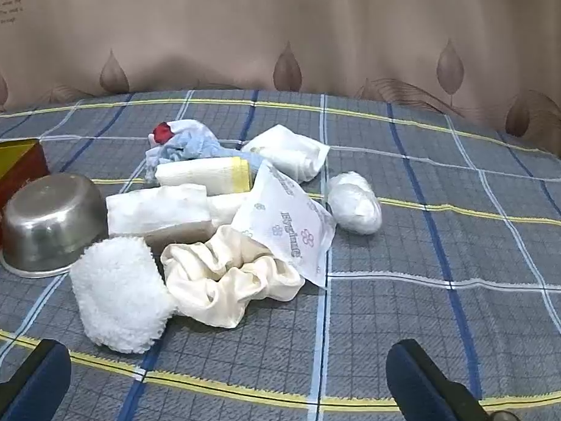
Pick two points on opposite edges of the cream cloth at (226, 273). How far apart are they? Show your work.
Real span ≈ 7.1 cm
Edge pixels: (174, 299), (269, 253)
Span in pixels = √((269 − 174)² + (299 − 253)²) = 106 px
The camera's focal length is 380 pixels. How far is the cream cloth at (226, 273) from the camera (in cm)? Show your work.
Distance = focal length × real span / span in pixels = 380 × 7.1 / 106 = 25.5 cm
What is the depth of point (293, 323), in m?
0.244
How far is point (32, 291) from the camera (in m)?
0.270
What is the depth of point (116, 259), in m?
0.229
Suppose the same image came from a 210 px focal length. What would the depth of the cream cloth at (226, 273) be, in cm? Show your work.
Distance = focal length × real span / span in pixels = 210 × 7.1 / 106 = 14.1 cm
